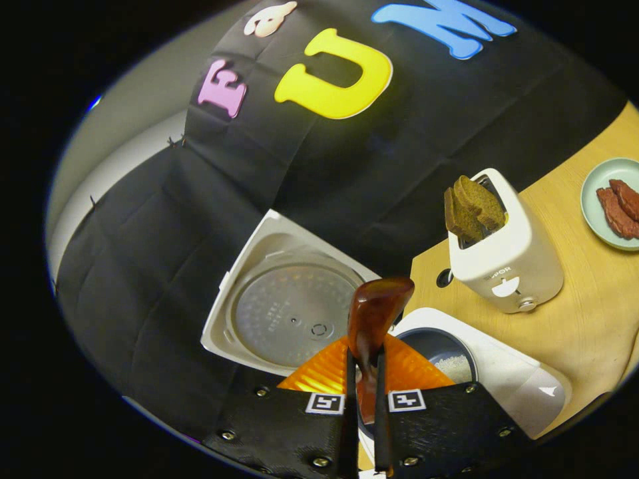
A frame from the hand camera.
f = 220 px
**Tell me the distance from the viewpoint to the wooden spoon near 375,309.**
The wooden spoon near 375,309 sits about 8.5 cm away.

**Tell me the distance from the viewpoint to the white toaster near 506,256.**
The white toaster near 506,256 sits about 16.8 cm away.

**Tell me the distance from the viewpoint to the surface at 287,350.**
The surface at 287,350 sits about 23.8 cm away.

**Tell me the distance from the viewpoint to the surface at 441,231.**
The surface at 441,231 sits about 59.9 cm away.

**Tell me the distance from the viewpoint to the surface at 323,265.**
The surface at 323,265 sits about 24.1 cm away.

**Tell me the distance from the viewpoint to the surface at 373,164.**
The surface at 373,164 sits about 55.5 cm away.

